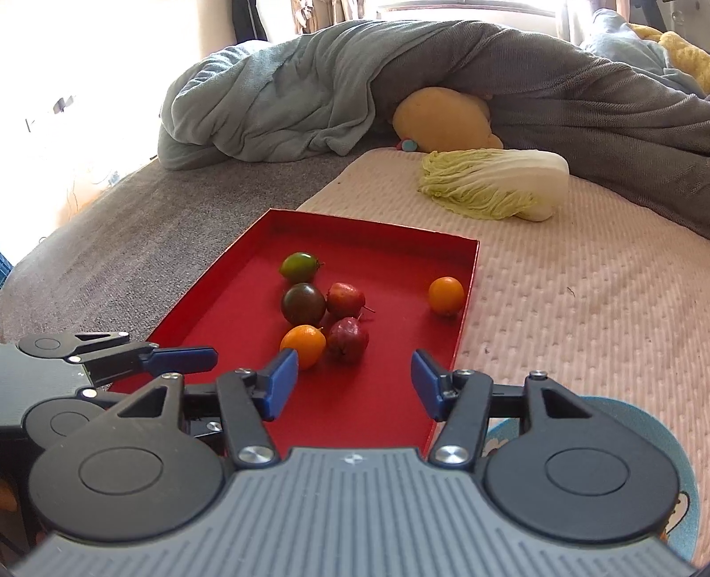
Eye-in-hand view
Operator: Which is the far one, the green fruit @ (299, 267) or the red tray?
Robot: the green fruit
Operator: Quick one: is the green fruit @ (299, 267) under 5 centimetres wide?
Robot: yes
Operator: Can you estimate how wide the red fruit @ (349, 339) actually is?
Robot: 3.0 centimetres
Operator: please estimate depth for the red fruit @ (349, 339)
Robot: 24.1 centimetres
